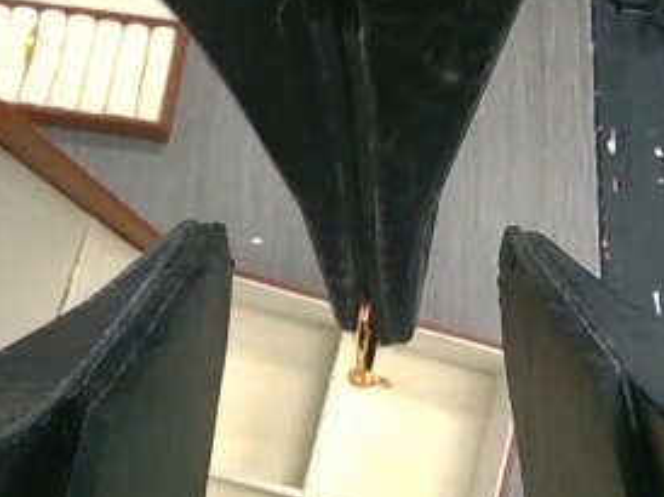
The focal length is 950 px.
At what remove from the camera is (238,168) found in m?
0.528

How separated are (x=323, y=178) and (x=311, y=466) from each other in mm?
347

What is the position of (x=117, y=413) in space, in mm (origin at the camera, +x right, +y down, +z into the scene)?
(-19, 14, 88)

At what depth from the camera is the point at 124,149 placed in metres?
0.525

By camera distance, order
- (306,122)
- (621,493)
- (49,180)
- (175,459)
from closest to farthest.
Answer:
(621,493), (175,459), (306,122), (49,180)

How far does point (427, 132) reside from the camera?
0.134 m

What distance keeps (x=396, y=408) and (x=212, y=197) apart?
149 millimetres

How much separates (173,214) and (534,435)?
1.366 feet

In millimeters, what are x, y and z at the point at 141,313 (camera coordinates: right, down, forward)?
(-20, 7, 106)

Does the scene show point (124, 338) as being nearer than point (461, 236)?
Yes

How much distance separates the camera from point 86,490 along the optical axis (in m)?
0.079

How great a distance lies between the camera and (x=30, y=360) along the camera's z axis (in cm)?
9.4

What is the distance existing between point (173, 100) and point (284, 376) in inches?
6.35

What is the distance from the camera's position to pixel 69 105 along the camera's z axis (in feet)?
1.665

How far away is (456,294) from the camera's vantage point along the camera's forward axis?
1.710 feet

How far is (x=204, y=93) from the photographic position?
1.760 feet

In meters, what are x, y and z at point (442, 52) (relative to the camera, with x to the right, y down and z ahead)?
(0.014, -0.025, 0.118)

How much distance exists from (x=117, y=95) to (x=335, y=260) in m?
0.373

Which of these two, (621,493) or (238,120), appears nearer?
(621,493)

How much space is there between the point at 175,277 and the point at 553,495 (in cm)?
5.1

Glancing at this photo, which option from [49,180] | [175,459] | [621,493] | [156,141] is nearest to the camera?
[621,493]

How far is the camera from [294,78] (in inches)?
5.03

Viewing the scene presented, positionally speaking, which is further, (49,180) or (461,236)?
(461,236)
